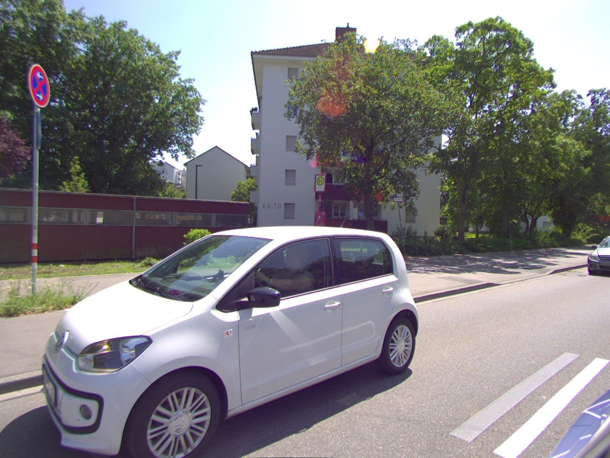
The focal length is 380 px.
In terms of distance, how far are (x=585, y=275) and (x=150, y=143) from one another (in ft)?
131

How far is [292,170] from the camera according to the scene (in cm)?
3076

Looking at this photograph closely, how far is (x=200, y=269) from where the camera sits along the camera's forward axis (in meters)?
3.85

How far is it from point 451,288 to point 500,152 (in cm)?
1572

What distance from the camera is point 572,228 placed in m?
34.6

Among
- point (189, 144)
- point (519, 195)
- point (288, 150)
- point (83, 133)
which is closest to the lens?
point (519, 195)

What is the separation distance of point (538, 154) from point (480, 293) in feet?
53.0

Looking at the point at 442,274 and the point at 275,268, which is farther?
the point at 442,274

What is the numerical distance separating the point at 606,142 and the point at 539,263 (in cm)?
2386

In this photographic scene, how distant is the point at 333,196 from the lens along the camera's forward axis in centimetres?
3049

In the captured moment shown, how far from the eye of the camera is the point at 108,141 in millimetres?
41963

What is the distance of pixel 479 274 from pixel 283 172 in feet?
68.5

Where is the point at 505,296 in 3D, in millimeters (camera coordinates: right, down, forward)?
(4591, 1478, 8857)

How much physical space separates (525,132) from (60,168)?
41275 millimetres

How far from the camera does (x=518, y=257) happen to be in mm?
18338

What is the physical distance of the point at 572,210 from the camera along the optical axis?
34.5 metres

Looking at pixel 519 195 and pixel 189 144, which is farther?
pixel 189 144

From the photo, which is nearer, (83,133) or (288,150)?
(288,150)

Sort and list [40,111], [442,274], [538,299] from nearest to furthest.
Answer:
[40,111] → [538,299] → [442,274]

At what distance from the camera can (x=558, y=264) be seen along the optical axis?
15.7 meters

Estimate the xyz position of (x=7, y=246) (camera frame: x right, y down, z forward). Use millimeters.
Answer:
(-9172, 518, 11355)

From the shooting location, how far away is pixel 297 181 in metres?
30.6

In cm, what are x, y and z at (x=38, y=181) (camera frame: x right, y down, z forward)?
(-2468, -421, 3414)
